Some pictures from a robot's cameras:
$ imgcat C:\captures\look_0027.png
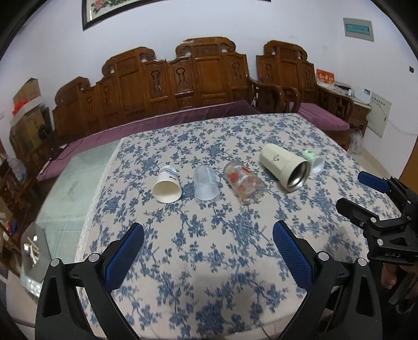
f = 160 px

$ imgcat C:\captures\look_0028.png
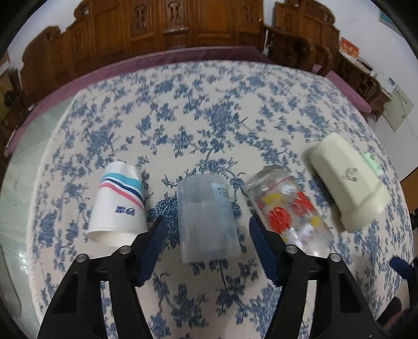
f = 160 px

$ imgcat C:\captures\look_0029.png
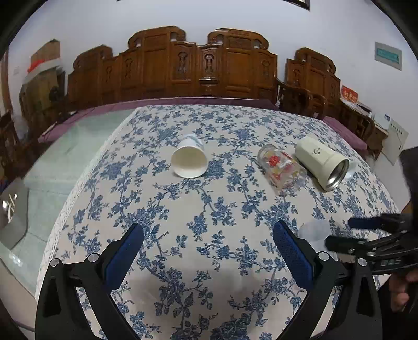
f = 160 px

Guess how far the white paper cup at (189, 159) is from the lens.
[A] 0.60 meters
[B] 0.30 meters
[B]

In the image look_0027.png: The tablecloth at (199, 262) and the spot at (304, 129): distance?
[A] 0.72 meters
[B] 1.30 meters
[A]

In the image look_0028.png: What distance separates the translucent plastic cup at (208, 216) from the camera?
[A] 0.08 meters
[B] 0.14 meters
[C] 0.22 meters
[B]

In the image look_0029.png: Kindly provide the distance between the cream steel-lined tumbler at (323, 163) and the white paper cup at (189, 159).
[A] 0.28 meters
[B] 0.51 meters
[A]

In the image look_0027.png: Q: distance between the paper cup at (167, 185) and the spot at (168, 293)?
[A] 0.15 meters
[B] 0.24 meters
[B]

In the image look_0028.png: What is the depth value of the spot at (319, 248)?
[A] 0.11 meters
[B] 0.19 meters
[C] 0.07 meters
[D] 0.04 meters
[A]

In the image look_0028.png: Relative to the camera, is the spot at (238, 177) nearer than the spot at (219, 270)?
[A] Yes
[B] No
[B]

